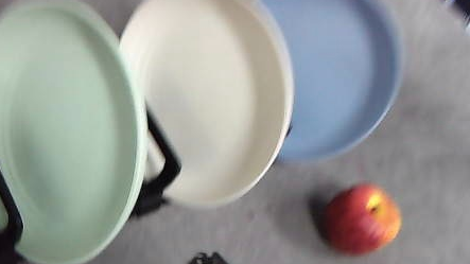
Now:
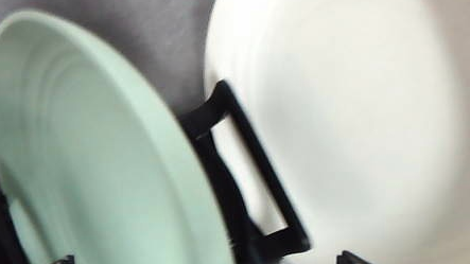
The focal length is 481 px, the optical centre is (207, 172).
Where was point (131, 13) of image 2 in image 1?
hidden
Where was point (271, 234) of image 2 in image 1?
[153, 179]
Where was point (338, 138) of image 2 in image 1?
[195, 112]
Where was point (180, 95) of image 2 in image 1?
hidden
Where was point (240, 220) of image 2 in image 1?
hidden
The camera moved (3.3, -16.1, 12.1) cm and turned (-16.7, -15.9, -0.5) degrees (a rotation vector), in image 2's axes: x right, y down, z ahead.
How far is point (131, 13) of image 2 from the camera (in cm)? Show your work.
Same point in image 1: hidden, so can't triangulate
Depth by eye ≈ 36.5 cm
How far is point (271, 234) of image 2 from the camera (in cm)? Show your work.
Same point in image 1: (153, 179)
Lens distortion: small
Without the rotation = (153, 179) rotated by (16.7, 15.9, 0.5) degrees = (290, 34)
Parallax in y = 34 - 234 = -200 px
Pixels from centre = 34 - 172 = -138 px
Depth = (focal length * move down - pixels from centre * move ahead) / parallax = (481 * (-16.1) - (-138) * 12.1) / (-200) = (-7744.1 - (-1669.8)) / (-200) = -6074.3 / (-200) = 30.4 cm
